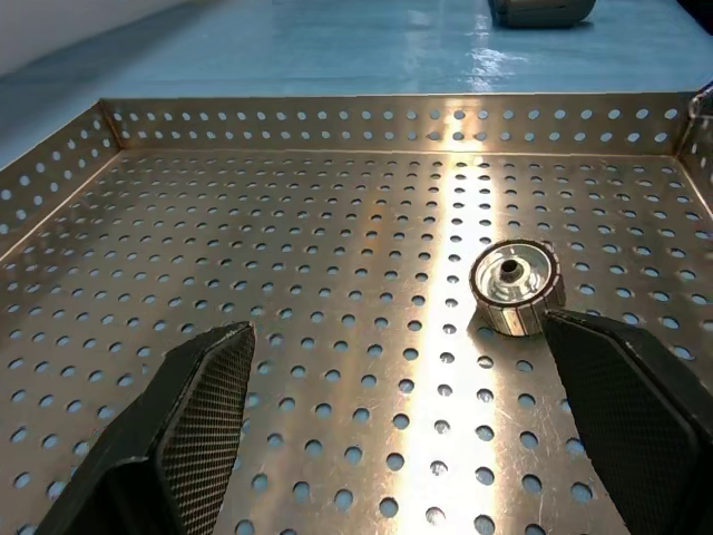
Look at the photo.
Find the distance between the small round silver metal roller near column 516, row 275 and the camera. Give it in mm.
182 mm
Is the breadth of the small round silver metal roller near column 516, row 275 smaller than 60 mm?
yes
